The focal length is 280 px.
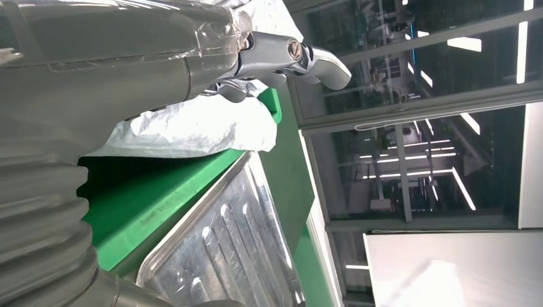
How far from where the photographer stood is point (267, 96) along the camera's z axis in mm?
394

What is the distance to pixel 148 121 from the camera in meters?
0.197
